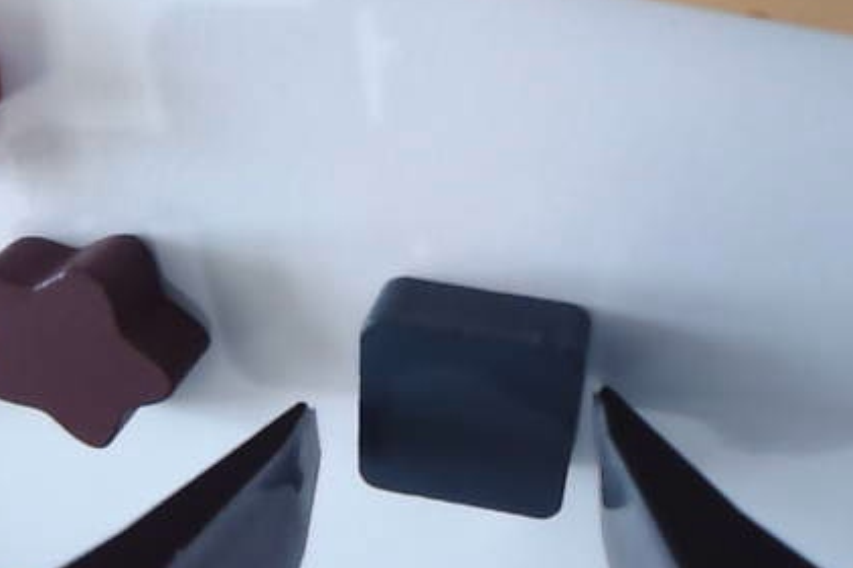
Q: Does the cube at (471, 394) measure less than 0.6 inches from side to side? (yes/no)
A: No
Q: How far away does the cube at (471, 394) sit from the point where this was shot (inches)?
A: 5.2
